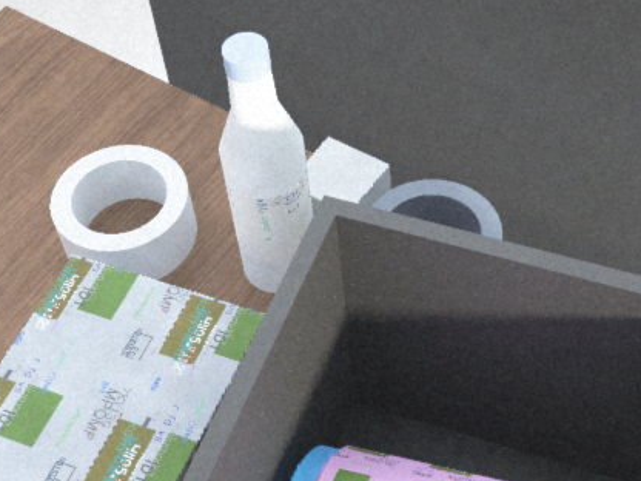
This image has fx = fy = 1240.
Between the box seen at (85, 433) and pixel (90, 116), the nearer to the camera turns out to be the box seen at (85, 433).
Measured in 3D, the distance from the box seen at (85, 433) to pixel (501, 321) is 29.3 centimeters.
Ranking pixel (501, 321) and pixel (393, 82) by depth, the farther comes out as pixel (393, 82).
